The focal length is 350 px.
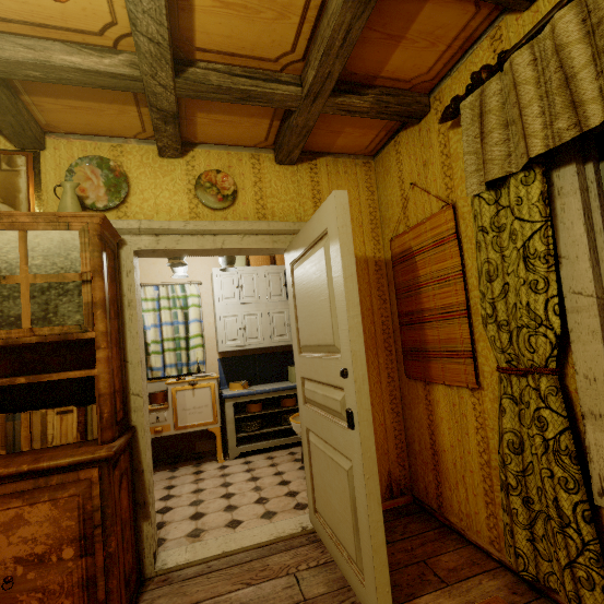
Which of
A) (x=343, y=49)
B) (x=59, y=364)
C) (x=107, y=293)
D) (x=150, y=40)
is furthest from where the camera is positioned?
(x=59, y=364)

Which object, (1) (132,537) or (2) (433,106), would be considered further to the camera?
(2) (433,106)

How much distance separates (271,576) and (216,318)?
10.1ft

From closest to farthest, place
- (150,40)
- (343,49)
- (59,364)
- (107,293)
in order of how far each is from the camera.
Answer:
1. (150,40)
2. (343,49)
3. (107,293)
4. (59,364)

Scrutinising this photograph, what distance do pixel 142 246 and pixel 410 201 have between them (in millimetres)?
1927

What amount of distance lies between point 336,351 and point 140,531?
1.73m

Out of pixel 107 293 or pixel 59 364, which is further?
pixel 59 364

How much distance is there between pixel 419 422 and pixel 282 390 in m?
2.27

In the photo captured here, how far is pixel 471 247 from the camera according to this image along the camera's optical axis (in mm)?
2031

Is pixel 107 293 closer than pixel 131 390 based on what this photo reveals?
Yes

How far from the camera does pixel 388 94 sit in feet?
7.36

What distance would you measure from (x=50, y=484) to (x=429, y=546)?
7.17 feet

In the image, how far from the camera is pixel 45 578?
159 cm

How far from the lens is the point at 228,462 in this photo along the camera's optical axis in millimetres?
4226

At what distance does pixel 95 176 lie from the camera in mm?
2435

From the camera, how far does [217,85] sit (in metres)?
1.96

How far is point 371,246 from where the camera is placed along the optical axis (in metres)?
2.96

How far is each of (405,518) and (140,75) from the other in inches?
128

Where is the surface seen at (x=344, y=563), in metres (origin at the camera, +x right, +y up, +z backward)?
(0.24, -1.49, -1.92)

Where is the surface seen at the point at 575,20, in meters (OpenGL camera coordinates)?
(1.00, 1.02, -1.28)

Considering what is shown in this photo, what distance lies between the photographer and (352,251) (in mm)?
1732

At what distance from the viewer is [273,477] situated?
141 inches

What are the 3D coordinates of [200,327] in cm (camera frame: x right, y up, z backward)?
(-141, -36, -493)
